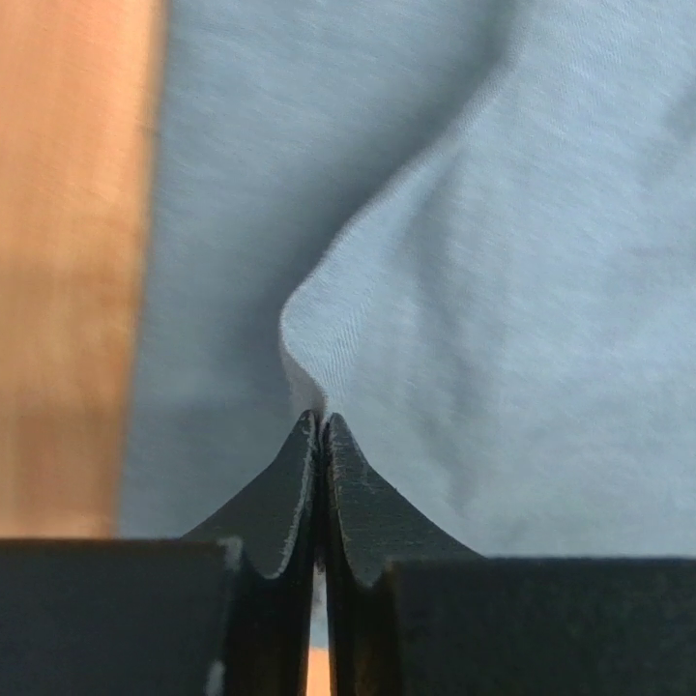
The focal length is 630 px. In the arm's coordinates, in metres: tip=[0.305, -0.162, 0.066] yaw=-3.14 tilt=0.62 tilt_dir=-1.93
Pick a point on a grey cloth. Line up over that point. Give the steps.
Grey cloth: pixel (573, 204)
Where the gripper would land: (285, 369)
Error right in the image ~ 0.100 m
Error up in the image ~ 0.049 m
Image right, in the arm's axes = (cos(yaw), sin(yaw)) = (cos(-3.14), sin(-3.14)) = (-1.000, -0.002)
Image up, in the arm's axes = (-sin(yaw), cos(yaw)) = (0.002, -1.000)
Move = error right * image right + error up * image up = 0.100 * (-1.000, -0.002) + 0.049 * (0.002, -1.000) = (-0.100, -0.049) m
Target = tip + move = (0.305, -0.162) + (-0.100, -0.049) = (0.205, -0.211) m
Length of the move = sqrt((-0.100)**2 + (-0.049)**2) = 0.111 m
Lined up already (within 0.02 m)? 0.111 >= 0.02, so no
